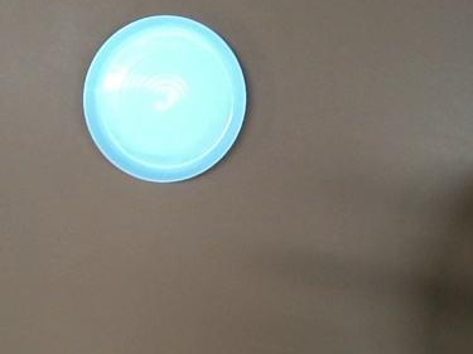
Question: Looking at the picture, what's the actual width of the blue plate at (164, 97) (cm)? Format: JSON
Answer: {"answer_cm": 18.8}

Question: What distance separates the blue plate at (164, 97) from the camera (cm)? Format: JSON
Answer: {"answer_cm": 56.2}

